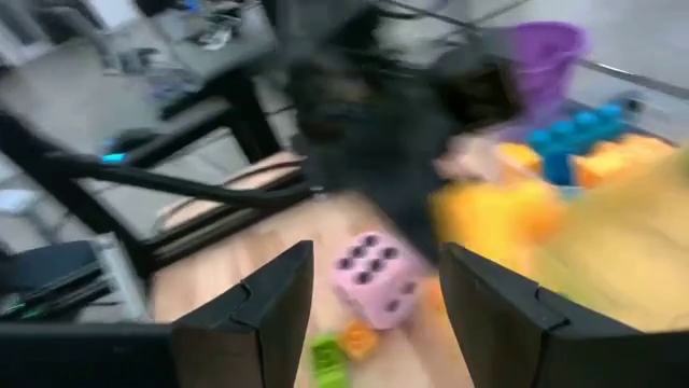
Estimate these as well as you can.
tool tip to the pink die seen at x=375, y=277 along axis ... 21.0 centimeters
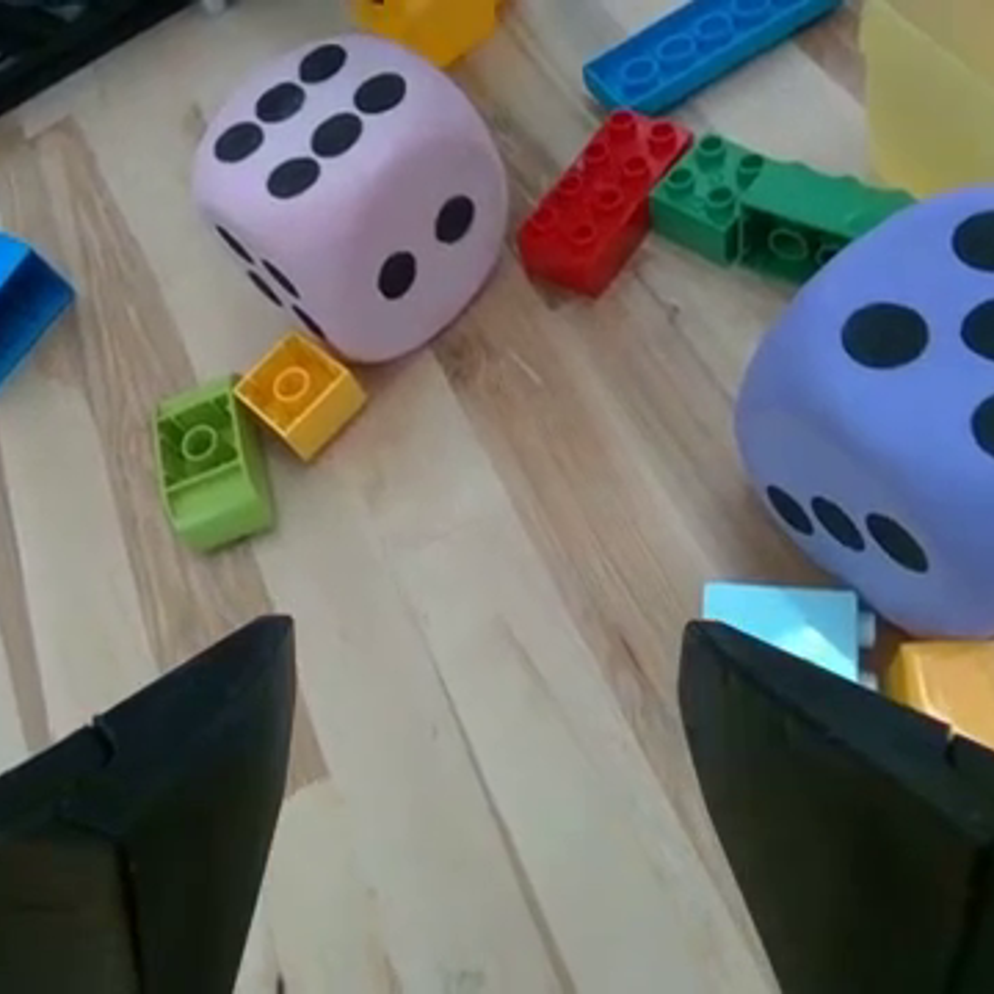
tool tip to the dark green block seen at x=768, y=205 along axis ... 19.5 centimeters
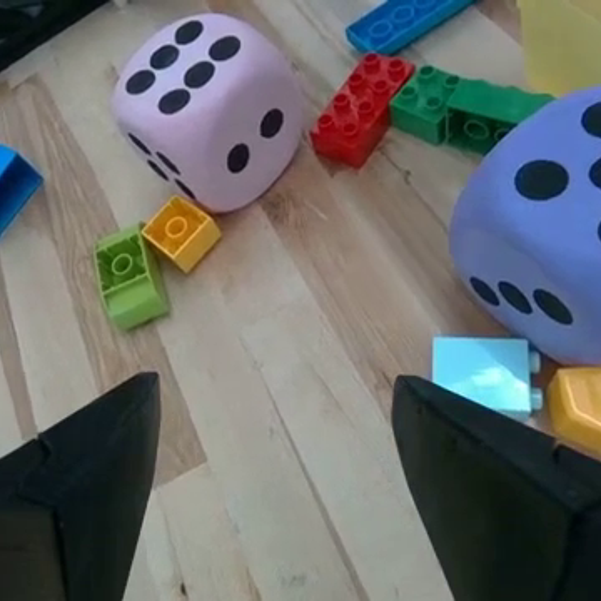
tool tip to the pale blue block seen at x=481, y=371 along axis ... 11.2 centimeters
